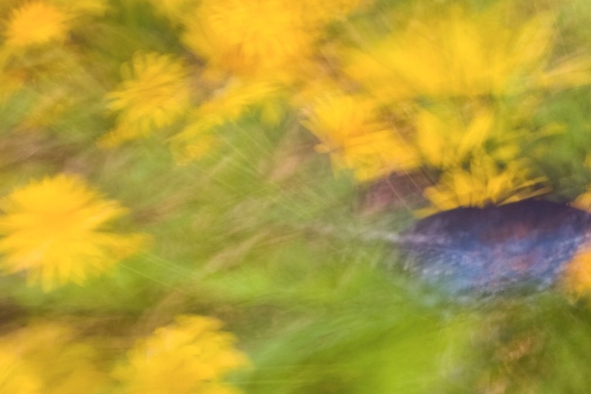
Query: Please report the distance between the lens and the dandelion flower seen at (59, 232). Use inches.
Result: I'd say 8.2 in.
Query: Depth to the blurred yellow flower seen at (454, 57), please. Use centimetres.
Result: About 24.0 cm from the camera.
